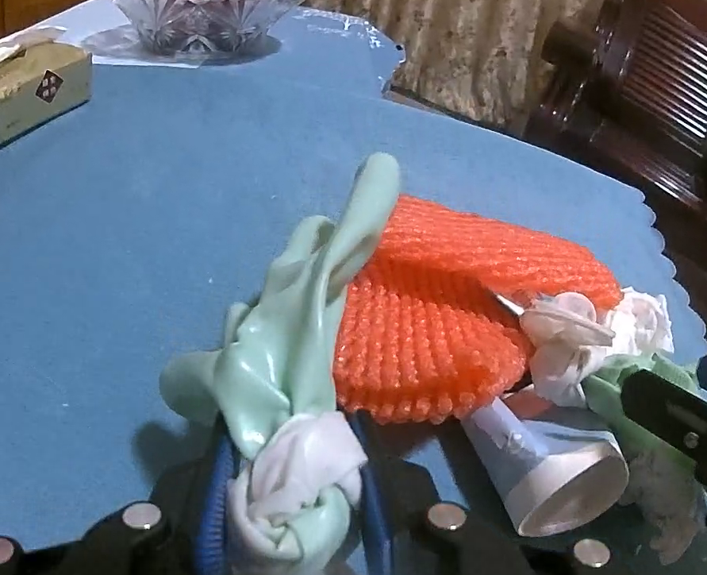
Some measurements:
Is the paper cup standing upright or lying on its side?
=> The paper cup is lying on its side.
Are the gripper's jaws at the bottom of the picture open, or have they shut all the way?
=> They are open, with the rolled end of a pale green glove between them.
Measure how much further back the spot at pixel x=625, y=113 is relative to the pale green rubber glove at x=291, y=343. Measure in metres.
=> 1.378
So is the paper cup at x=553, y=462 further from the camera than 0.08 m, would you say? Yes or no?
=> Yes.
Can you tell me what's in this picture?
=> A gripper is at a knotted pale green rubber glove on a table with a blue cover, next to an orange-red foam net, a paper cup and some crumpled white and green items, with a glass bowl and a box farther back.
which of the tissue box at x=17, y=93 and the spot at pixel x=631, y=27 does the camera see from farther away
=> spot at pixel x=631, y=27
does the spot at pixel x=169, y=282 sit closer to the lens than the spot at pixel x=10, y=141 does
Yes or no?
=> Yes.
